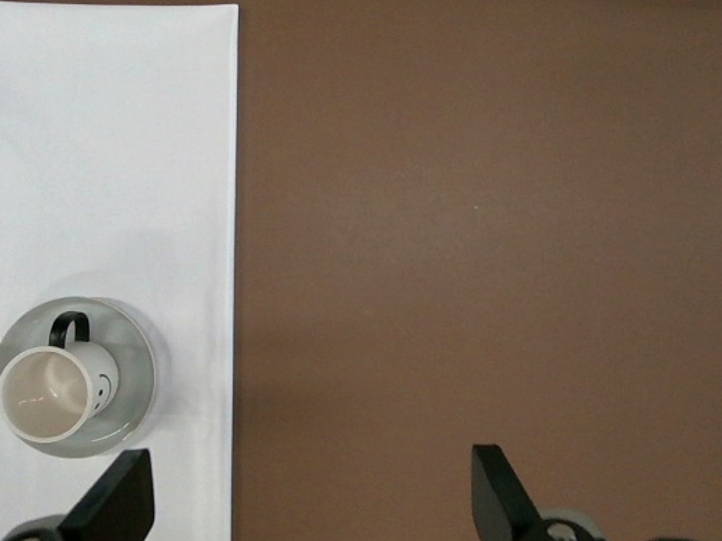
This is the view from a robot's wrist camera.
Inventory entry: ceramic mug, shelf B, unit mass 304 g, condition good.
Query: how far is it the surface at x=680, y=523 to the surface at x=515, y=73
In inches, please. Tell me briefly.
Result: They're about 22.2 inches apart.
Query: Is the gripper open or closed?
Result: It is open.
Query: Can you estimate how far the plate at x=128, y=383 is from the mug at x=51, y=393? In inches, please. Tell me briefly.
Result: About 3.2 inches apart.
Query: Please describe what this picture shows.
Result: A white mug with a black handle and a simple face drawn on it rests on a grey plate on a white cloth, beside a bare brown surface, with two dark gripper fingers visible at the bottom edge.
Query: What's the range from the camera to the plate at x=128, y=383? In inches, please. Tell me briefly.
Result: It's about 24.4 inches away.
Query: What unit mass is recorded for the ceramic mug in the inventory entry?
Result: The recorded unit mass is 304 g.
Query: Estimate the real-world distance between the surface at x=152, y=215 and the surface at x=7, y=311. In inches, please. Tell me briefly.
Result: Just about 8.0 inches.
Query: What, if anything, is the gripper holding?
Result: Nothing.
